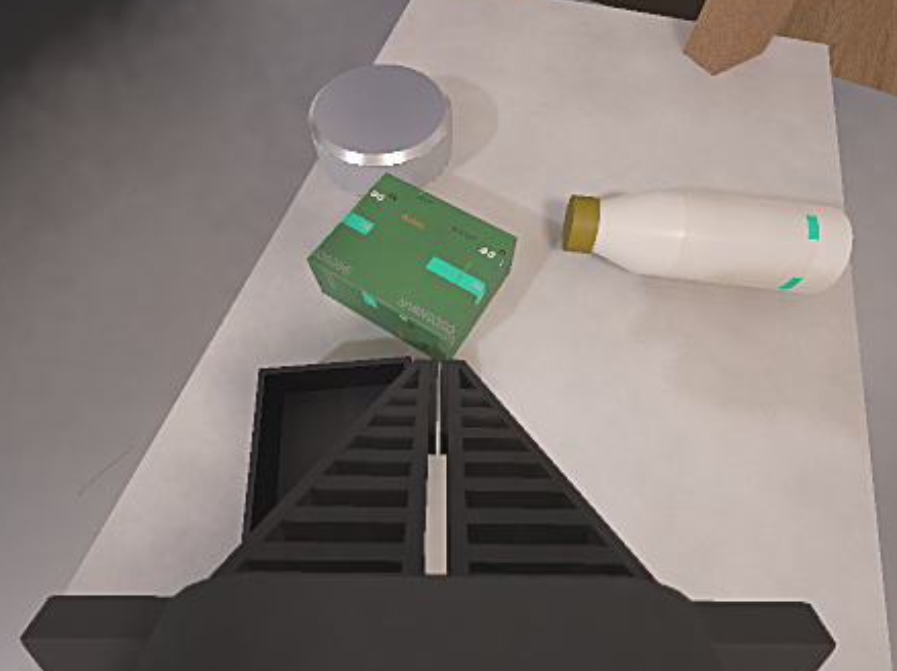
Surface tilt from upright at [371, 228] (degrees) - 90 deg
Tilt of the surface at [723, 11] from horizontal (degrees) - 90 deg
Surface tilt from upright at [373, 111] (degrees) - 90 deg
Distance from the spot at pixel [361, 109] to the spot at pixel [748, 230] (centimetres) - 21.5 cm
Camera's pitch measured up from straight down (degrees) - 24 deg
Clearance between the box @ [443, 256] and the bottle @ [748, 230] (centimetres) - 2.8 cm
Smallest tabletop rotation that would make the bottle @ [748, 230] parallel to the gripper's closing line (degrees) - 7 deg
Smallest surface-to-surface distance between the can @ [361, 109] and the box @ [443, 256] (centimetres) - 0.8 cm
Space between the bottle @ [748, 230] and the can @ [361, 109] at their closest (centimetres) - 8.0 cm
